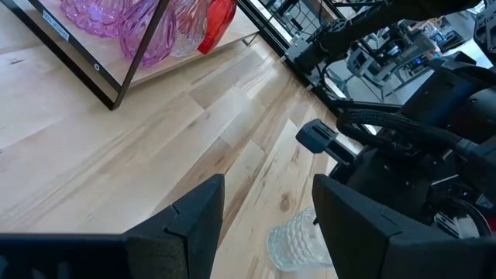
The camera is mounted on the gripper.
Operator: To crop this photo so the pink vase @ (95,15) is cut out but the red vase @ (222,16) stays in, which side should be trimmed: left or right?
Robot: left
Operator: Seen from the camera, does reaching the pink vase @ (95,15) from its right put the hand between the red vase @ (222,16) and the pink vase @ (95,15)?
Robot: yes
